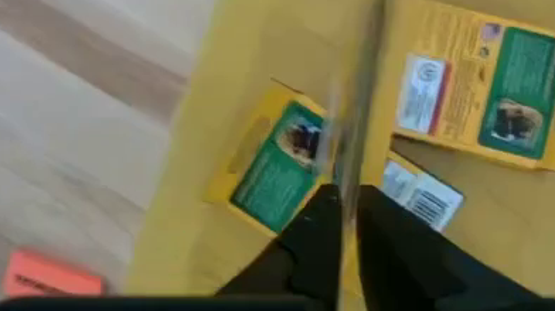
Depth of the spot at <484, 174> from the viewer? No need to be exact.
approximately 0.24 m
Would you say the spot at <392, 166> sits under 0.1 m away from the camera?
no
